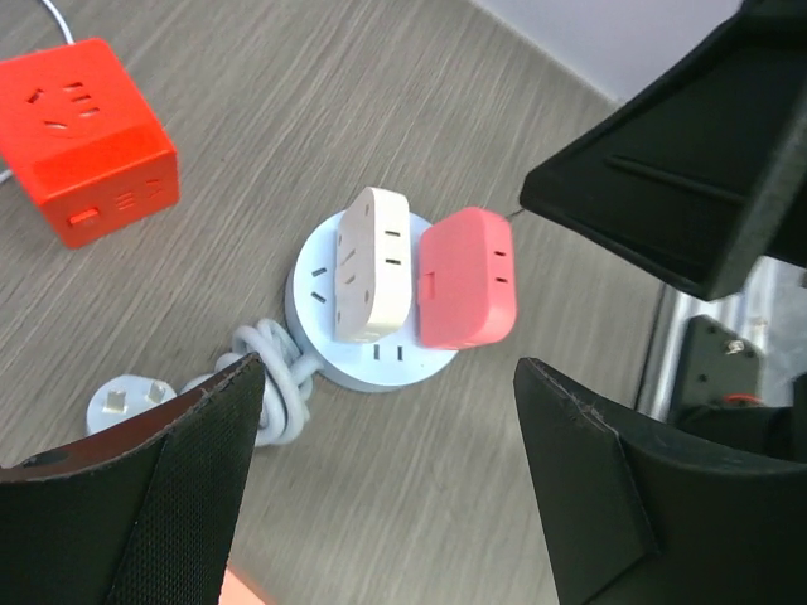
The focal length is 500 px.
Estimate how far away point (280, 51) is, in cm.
31.1
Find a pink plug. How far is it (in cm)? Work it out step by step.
Position in the image: (467, 267)
Endpoints: (463, 209), (468, 347)
Apparent size = √((468 - 463)² + (347 - 209)²) = 138 px
Physical size ≈ 6.6 cm
Distance from the camera = focal length × physical size / apparent size = 500 × 6.6 / 138 = 23.9 cm
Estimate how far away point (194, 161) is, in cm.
27.5
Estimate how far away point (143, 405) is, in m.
0.22
